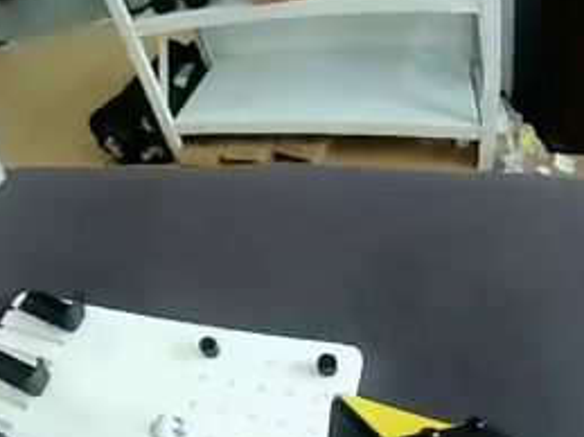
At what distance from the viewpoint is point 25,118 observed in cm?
237.4

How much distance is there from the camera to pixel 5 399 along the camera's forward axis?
0.295 metres

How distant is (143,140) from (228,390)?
5.280 ft

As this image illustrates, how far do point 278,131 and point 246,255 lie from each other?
129.8 centimetres

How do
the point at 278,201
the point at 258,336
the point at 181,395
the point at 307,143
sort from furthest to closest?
1. the point at 307,143
2. the point at 278,201
3. the point at 258,336
4. the point at 181,395

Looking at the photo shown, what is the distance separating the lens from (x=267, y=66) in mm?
1892

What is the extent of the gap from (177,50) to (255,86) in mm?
418

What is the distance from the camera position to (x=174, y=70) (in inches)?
72.65

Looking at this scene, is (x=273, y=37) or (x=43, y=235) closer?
(x=43, y=235)

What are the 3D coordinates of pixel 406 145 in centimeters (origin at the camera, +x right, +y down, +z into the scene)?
(41.1, -25.3, 163.4)

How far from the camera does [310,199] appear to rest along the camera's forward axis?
41.6 cm

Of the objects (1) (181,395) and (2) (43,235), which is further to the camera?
(2) (43,235)

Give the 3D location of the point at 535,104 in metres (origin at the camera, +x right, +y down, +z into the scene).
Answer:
(0.848, -0.378, 1.441)

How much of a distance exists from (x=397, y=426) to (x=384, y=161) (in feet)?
5.082

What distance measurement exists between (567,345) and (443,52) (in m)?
1.709

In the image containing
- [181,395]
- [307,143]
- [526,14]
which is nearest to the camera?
[181,395]

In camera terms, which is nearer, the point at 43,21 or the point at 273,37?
the point at 273,37

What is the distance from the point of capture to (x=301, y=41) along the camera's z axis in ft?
6.227

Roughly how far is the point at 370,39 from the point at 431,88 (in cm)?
38.6

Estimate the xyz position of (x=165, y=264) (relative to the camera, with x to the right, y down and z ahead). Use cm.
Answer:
(-10.4, 3.8, 38.4)

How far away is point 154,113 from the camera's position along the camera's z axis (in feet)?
5.735

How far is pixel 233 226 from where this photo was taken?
0.405 meters

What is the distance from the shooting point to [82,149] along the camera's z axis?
78.85 inches
